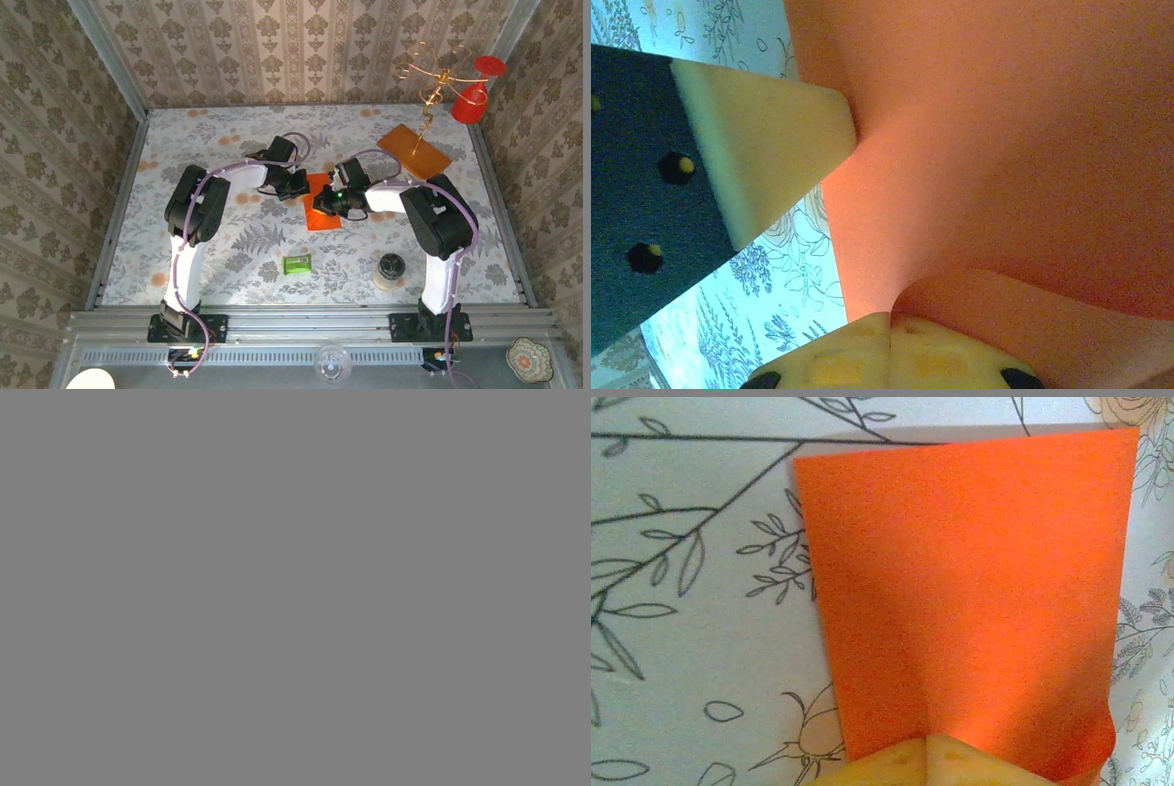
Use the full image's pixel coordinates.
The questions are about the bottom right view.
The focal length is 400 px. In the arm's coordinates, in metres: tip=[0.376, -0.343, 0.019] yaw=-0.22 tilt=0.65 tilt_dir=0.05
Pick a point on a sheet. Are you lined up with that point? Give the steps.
Sheet: pixel (967, 570)
Where the gripper would land if lowered straight down: (925, 754)
Offset right in the picture ≈ 0.011 m
Offset up in the picture ≈ 0.043 m
Picture right, in the arm's axes = (cos(yaw), sin(yaw)) = (cos(-0.22), sin(-0.22)) = (0.976, -0.218)
Picture up, in the arm's axes = (-sin(yaw), cos(yaw)) = (0.218, 0.976)
Move = offset right × picture right + offset up × picture up = 0.011 × (0.976, -0.218) + 0.043 × (0.218, 0.976) = (0.020, 0.040) m
New position = tip + move = (0.376, -0.343) + (0.020, 0.040) = (0.396, -0.303) m
Distance to move = √(0.020² + 0.040²) = 0.045 m
Lined up (within 0.02 m)? 0.045 ≥ 0.02, so no
